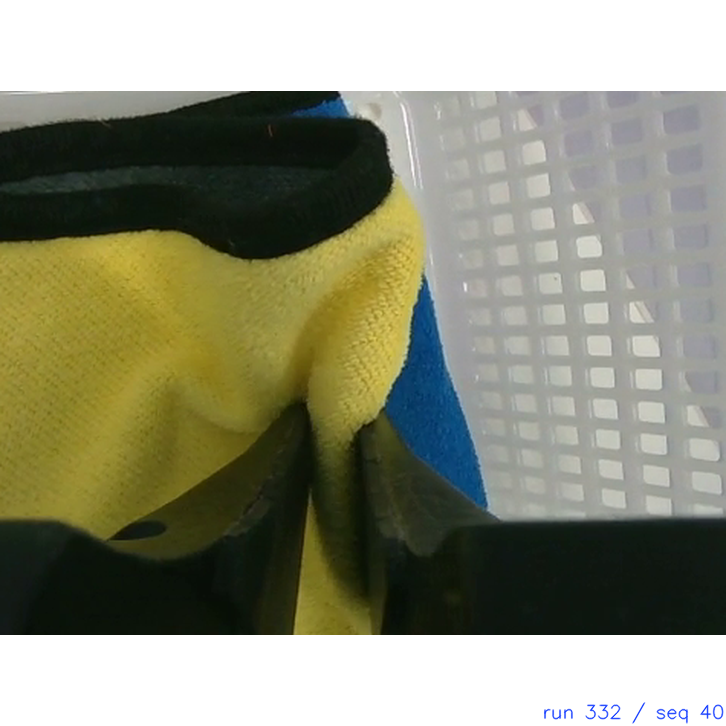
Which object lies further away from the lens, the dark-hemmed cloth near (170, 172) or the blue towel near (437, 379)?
The blue towel is farther.
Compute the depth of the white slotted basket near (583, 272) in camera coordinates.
Looks like 190 mm.
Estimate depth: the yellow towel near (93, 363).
I'd estimate 134 mm.
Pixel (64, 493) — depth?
Estimated at 132 mm.
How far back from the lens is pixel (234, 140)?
Pixel (234, 140) sits about 137 mm away.
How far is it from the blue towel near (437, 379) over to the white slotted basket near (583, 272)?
roughly 57 mm
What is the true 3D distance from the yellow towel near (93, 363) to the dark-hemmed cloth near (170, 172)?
About 47 mm, straight-line.
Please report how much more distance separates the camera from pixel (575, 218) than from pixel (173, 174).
Estimated 49 mm.
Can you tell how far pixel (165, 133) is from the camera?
Roughly 135 mm from the viewpoint.
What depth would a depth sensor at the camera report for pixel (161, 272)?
I'd say 136 mm.
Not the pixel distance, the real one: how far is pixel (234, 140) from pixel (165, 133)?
Around 16 mm.
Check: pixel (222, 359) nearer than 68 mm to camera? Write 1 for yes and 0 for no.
0
